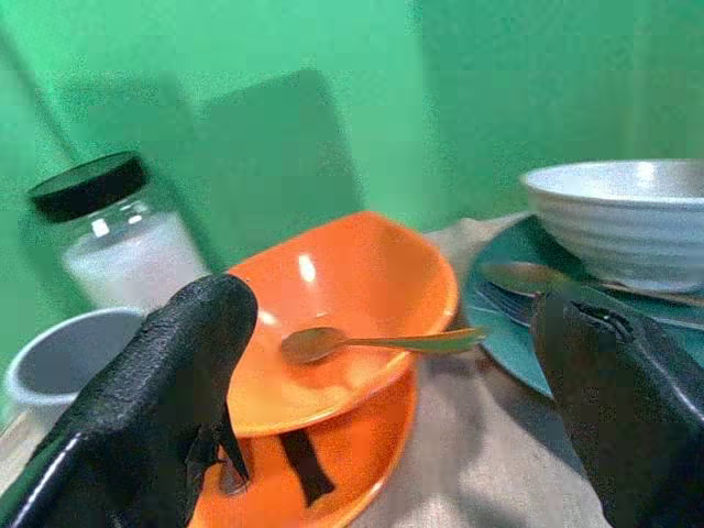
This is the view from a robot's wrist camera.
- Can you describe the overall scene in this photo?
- Dishes and utensils are set out on a light cloth in front of a green backdrop, including an orange bowl on an orange plate and a pale bowl on a teal plate. A jar with a black lid and a grey cup stand on the left. Two dark gripper fingers reach in from the bottom corners.
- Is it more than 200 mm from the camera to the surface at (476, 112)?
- Yes
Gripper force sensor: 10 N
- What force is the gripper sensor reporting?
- 10 N
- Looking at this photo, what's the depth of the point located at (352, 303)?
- Around 309 mm.
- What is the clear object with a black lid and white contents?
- A jar
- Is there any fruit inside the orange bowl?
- No, there isn't.
